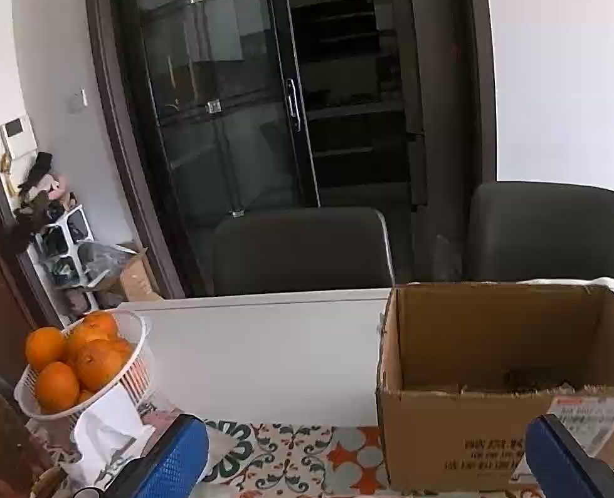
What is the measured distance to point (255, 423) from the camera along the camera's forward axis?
441 mm

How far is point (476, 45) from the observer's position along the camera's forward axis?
1.11 m

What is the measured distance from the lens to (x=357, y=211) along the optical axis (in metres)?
0.71

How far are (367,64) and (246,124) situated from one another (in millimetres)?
1972

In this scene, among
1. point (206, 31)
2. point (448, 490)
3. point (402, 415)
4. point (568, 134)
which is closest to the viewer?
point (402, 415)

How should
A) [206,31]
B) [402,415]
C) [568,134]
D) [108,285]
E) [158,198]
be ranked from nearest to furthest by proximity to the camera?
1. [402,415]
2. [568,134]
3. [206,31]
4. [108,285]
5. [158,198]

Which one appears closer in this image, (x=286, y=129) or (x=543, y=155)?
(x=543, y=155)

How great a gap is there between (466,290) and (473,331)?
5.2 cm

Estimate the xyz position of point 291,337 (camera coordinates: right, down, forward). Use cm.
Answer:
(-2.6, 13.7, 58.9)

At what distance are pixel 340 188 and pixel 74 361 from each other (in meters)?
3.16

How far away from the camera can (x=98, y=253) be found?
5.560 ft

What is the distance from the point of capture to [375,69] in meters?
3.03

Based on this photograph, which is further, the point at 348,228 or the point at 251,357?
the point at 348,228

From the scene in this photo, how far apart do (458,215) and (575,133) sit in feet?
2.14

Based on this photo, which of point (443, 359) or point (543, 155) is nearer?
point (443, 359)

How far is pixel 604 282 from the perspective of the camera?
539 millimetres

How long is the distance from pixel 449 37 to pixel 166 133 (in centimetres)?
125.7

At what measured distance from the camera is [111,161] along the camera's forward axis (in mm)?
1612

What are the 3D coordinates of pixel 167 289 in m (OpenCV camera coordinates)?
(-0.716, 0.187, 1.879)

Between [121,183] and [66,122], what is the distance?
462 millimetres

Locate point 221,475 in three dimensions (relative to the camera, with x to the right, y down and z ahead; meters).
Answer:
(-0.108, 0.251, 0.379)

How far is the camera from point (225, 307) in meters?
0.71

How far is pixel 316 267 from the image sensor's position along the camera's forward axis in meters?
0.73
